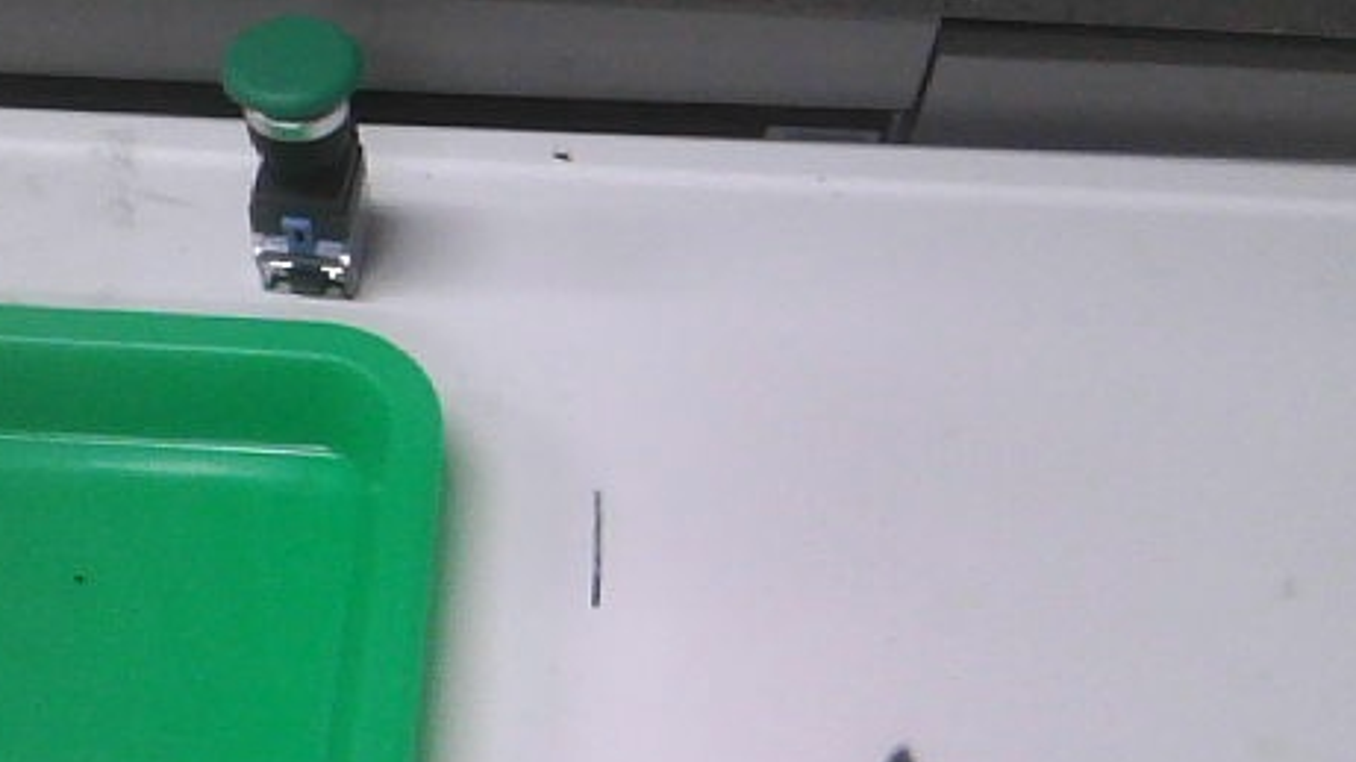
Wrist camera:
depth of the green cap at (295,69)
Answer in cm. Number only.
38.7
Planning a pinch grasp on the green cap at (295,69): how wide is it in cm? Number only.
3.6
